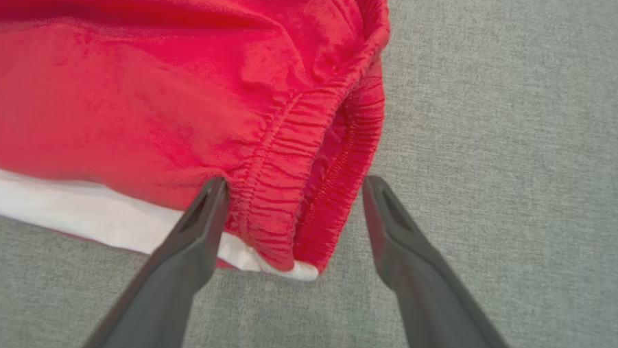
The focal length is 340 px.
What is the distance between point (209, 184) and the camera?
3.90 inches

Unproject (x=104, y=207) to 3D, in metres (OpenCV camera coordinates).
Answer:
(-0.085, 0.014, 0.134)

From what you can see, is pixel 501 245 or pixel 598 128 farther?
pixel 598 128

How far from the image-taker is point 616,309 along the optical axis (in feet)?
0.534

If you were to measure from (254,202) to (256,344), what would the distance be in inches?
2.93

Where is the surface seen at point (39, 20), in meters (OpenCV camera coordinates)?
(-0.117, -0.066, 0.132)

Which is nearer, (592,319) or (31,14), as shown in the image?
(31,14)

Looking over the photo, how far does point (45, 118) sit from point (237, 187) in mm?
95

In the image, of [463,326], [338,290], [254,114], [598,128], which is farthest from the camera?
[598,128]

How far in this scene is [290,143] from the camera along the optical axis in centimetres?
10.7

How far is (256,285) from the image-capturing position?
0.483 ft

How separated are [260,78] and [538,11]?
6.95 inches

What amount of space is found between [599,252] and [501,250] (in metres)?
0.050

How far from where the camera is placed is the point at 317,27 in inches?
5.29

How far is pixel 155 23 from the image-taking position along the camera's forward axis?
13.7cm

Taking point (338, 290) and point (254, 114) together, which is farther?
point (338, 290)

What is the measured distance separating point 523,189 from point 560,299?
2.01 inches

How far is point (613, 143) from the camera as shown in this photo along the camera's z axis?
7.12 inches

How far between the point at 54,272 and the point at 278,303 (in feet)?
0.326

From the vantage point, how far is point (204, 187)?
0.098 meters

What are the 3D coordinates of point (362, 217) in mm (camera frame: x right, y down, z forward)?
(24, 19, 156)

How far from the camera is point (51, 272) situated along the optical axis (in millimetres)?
140

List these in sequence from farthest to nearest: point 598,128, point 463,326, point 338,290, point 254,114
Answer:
point 598,128, point 338,290, point 254,114, point 463,326
